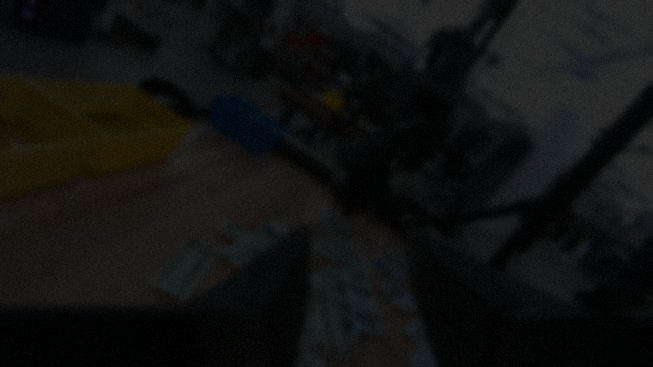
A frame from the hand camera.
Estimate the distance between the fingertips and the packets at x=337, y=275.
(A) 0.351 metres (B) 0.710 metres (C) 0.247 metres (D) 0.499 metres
(A)
